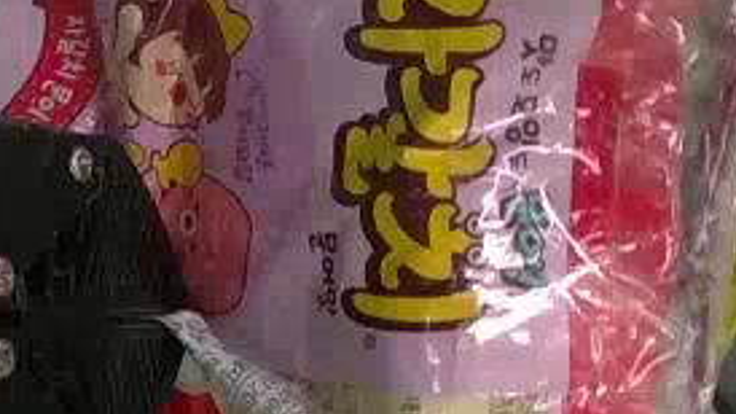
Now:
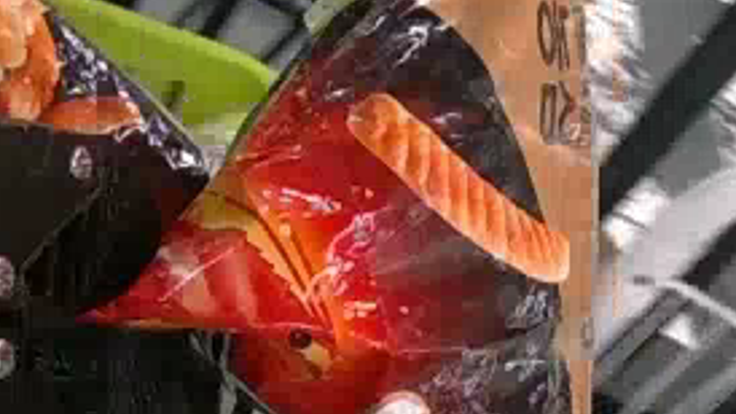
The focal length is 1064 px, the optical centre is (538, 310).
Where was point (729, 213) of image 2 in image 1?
out of view
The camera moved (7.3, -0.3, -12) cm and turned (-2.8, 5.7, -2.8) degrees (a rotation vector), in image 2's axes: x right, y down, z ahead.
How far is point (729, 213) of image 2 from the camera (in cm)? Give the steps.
Same point in image 1: out of view, so can't triangulate
Depth by eye: about 35.5 cm
